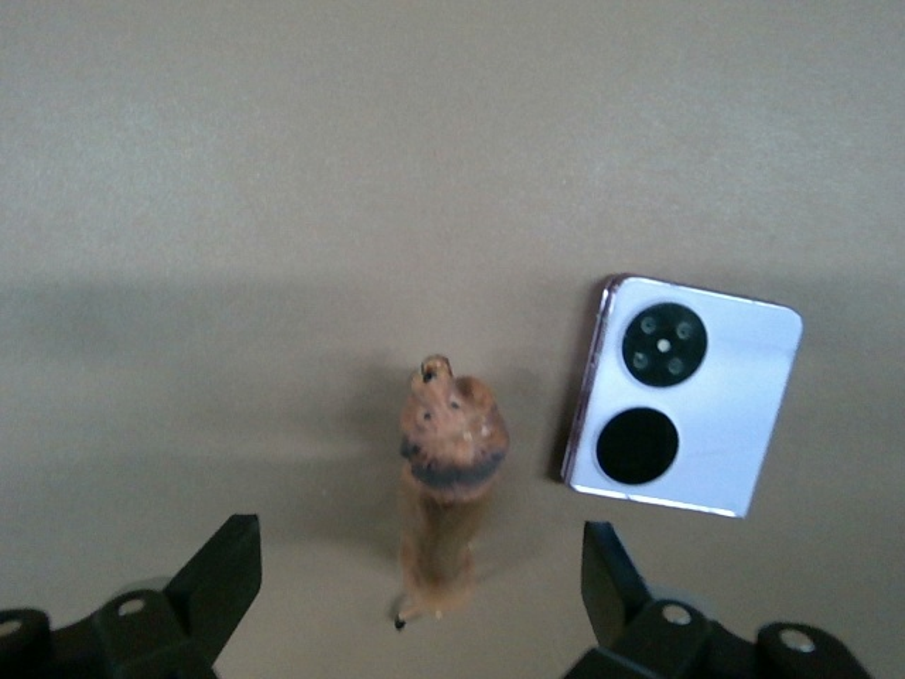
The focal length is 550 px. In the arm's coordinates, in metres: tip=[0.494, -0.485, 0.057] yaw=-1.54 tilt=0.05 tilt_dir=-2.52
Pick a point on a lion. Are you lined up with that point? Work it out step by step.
Lion: at (447, 487)
Spot straight below the gripper: (423, 539)
Offset right in the picture ≈ 0.009 m
Offset up in the picture ≈ 0.025 m
Picture right, in the arm's axes = (cos(yaw), sin(yaw)) = (cos(-1.54), sin(-1.54)) = (0.031, -1.000)
Picture up, in the arm's axes = (-sin(yaw), cos(yaw)) = (1.000, 0.031)
Move = offset right · picture right + offset up · picture up = 0.009 · (0.031, -1.000) + 0.025 · (1.000, 0.031) = (0.025, -0.008) m
New position = tip + move = (0.494, -0.485) + (0.025, -0.008) = (0.519, -0.493) m
Length of the move = √(0.025² + (-0.008)²) = 0.026 m
Lined up (within 0.02 m)? 0.026 ≥ 0.02, so no
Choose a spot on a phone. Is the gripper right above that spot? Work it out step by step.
Phone: at (686, 393)
Spot straight below the gripper: (423, 539)
Offset right in the picture ≈ 0.096 m
Offset up in the picture ≈ 0.038 m
Picture right, in the arm's axes = (cos(yaw), sin(yaw)) = (cos(-1.54), sin(-1.54)) = (0.031, -1.000)
Picture up, in the arm's axes = (-sin(yaw), cos(yaw)) = (1.000, 0.031)
Move = offset right · picture right + offset up · picture up = 0.096 · (0.031, -1.000) + 0.038 · (1.000, 0.031) = (0.041, -0.095) m
New position = tip + move = (0.494, -0.485) + (0.041, -0.095) = (0.535, -0.580) m
Length of the move = √(0.041² + (-0.095)²) = 0.103 m
Lined up (within 0.02 m)? 0.103 ≥ 0.02, so no
